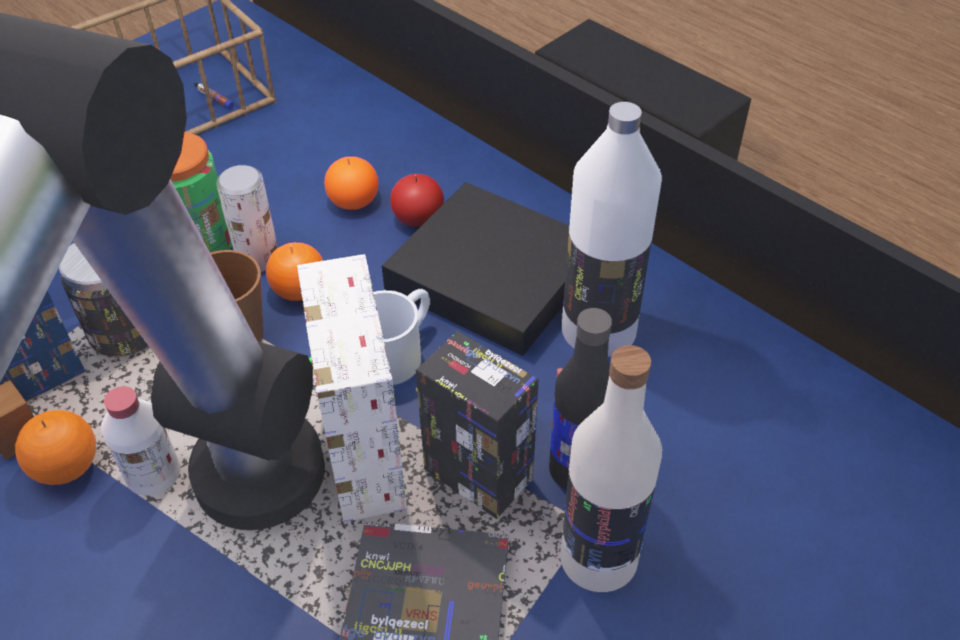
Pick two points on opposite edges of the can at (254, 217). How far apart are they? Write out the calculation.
True size: about 5.1 cm
Edge pixels: (227, 223), (270, 214)
Size in the image = sqrt((270 - 227)^2 + (223 - 214)^2) = 44 px
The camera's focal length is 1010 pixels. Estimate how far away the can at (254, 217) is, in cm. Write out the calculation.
Distance = focal length * true size / size in the image = 1010 * 5.1 / 44 = 117.1 cm
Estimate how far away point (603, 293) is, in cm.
108.1
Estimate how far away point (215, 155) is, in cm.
140.9
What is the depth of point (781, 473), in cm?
105.1
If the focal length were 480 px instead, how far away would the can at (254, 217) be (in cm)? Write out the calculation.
Distance = focal length * true size / size in the image = 480 * 5.1 / 44 = 55.6 cm
